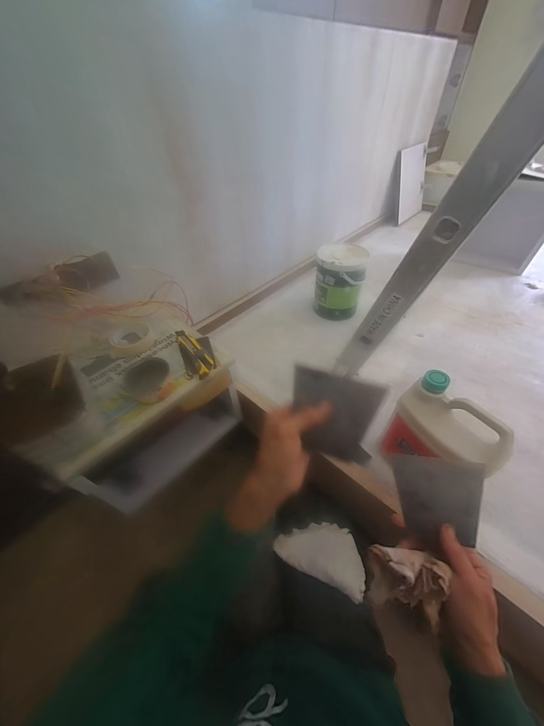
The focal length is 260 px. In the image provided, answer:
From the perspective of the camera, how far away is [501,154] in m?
0.311

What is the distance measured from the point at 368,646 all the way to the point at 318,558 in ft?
0.490

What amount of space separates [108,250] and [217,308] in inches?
14.65

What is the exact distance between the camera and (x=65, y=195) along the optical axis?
53.3 cm

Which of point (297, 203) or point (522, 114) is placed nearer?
point (522, 114)

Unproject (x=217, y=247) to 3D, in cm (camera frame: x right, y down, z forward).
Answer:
(-17.6, -37.4, 84.2)

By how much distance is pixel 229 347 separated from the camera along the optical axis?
2.890 ft

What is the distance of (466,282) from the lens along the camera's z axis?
1.133 m

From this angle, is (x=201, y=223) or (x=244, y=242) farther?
(x=244, y=242)

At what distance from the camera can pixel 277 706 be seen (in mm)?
312

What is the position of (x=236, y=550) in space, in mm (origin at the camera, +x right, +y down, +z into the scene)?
(-44, 234, 323)

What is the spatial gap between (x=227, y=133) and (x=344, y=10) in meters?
0.631

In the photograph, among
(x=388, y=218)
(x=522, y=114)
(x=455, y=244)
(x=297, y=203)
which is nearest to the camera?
(x=522, y=114)

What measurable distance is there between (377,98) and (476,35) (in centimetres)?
113.0

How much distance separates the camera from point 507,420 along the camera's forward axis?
65.2 cm

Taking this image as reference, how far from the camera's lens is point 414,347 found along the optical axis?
851mm

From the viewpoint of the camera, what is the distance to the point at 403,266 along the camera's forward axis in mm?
462

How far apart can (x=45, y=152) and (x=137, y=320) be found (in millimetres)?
339

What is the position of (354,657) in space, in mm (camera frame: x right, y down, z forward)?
(146, 517, 457)

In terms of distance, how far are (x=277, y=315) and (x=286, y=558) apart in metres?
0.763

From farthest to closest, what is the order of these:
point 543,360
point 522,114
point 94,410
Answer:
point 543,360 > point 94,410 > point 522,114

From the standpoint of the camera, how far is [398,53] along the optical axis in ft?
3.400

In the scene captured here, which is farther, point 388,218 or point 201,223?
point 388,218
